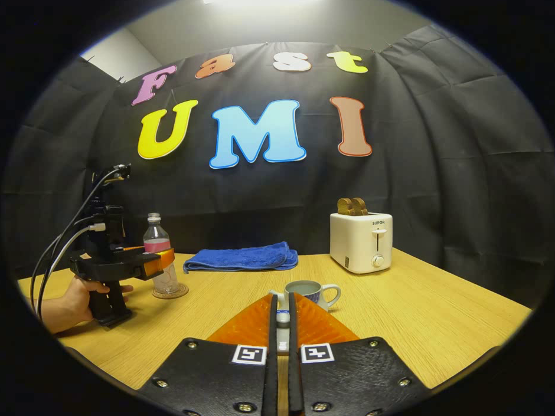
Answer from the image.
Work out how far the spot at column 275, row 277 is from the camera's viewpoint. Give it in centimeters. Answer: ~45.7 cm.
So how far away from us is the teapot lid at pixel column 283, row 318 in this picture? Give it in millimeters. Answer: ~97 mm.
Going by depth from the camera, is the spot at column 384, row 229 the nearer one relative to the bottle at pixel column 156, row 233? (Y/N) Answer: N.
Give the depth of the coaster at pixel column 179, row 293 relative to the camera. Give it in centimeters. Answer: ~33.7 cm.
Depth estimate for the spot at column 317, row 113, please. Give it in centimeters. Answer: ~64.0 cm.
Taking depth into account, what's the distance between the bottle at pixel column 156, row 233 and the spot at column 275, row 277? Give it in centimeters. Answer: ~31.0 cm.
